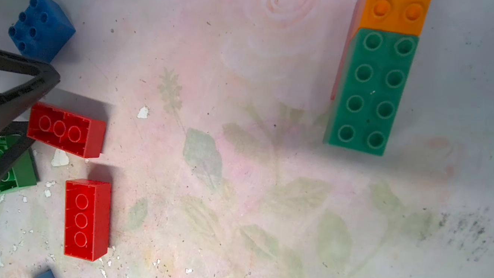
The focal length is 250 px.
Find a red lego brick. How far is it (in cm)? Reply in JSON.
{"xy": [73, 133], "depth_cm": 22.0}
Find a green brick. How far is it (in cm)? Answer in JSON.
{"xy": [381, 53], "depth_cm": 14.5}
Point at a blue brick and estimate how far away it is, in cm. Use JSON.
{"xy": [41, 31], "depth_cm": 21.9}
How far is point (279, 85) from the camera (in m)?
0.196
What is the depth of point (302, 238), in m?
0.200
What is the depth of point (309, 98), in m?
0.192
